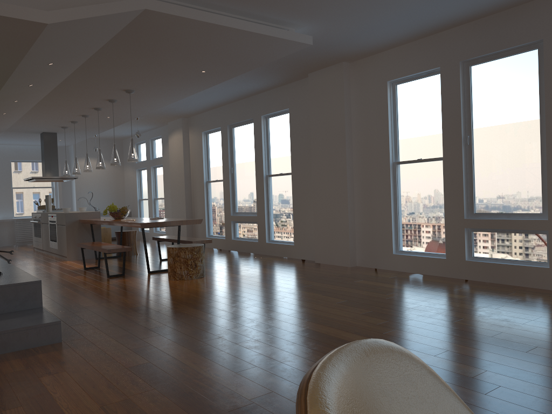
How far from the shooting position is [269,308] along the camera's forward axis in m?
4.17

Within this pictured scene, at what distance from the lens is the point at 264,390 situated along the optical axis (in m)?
2.39

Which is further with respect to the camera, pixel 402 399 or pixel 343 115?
pixel 343 115

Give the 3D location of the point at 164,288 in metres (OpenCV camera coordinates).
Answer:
(-1.23, 0.90, 5.29)

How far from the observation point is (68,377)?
8.80 feet

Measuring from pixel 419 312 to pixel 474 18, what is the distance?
121 inches

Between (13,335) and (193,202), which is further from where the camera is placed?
(193,202)

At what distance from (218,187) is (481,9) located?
587 cm

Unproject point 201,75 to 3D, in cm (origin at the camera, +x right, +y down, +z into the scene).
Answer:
(-94, -165, 600)

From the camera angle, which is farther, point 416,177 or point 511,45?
point 416,177

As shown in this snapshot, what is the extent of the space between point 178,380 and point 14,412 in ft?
2.55

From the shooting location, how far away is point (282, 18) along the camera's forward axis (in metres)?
4.67

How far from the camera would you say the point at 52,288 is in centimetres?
557

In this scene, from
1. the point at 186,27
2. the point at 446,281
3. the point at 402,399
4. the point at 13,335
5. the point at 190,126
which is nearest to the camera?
the point at 402,399

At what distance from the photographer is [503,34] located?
15.4 feet

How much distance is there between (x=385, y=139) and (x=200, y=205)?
16.1 feet

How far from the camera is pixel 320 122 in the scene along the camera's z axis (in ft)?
21.9

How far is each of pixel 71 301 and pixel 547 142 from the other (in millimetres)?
4835

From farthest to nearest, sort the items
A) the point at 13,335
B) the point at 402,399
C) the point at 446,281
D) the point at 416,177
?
the point at 416,177 → the point at 446,281 → the point at 13,335 → the point at 402,399

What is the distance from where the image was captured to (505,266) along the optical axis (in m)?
4.79

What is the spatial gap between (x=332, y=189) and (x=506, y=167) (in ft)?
7.62

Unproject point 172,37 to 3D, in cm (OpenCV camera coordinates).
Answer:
(-98, -162, 456)

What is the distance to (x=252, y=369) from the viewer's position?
8.83 feet
